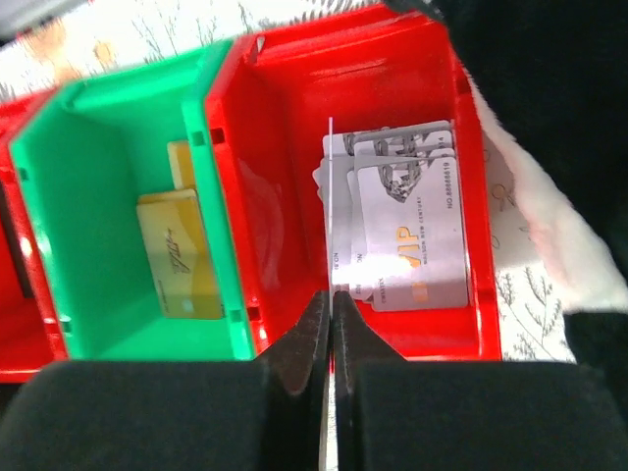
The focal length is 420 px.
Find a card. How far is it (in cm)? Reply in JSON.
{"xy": [412, 215], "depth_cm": 23.6}
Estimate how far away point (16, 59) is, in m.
0.308
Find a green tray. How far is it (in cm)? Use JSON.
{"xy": [88, 149], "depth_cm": 26.3}
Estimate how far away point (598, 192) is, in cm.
13.5
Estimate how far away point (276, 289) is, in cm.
22.7
